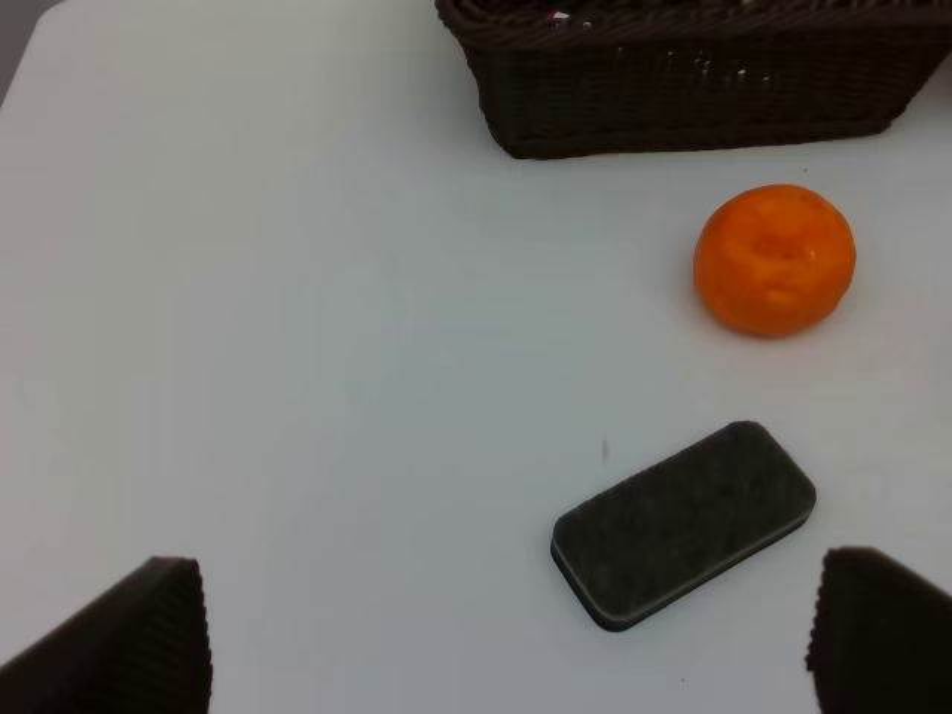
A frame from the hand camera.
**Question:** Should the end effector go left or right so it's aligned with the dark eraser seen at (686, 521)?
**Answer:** Right

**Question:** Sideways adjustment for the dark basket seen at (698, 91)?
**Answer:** Right: 4.4 in

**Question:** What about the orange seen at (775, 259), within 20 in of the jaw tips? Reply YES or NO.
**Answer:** YES

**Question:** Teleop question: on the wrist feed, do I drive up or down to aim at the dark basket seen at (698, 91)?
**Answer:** Up

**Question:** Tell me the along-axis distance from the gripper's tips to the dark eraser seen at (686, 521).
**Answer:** 8.7 in

